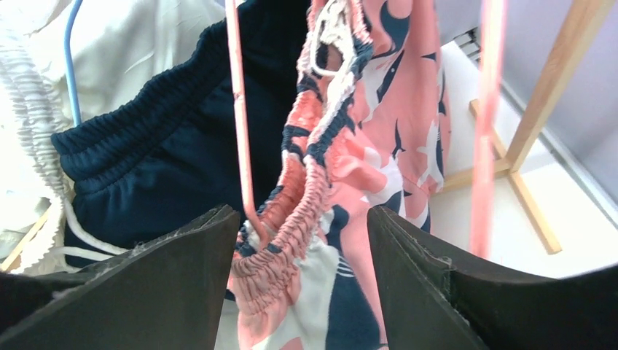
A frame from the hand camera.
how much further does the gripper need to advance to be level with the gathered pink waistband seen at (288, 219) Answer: 0.8 cm
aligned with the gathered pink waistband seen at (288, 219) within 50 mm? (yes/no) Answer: yes
